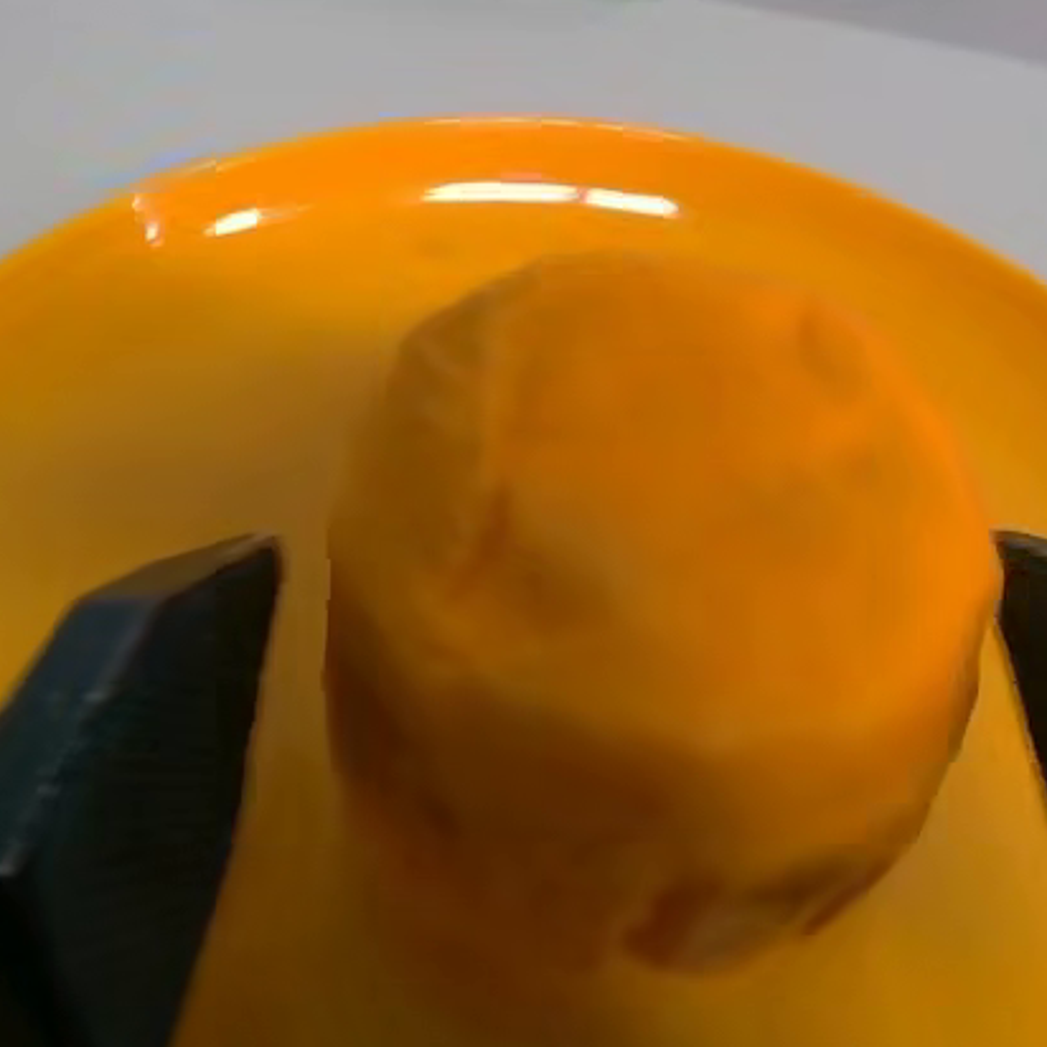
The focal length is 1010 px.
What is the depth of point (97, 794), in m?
0.063
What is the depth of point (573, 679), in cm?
6.7
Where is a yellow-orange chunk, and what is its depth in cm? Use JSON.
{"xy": [654, 631], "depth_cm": 6.8}
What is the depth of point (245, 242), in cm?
16.8
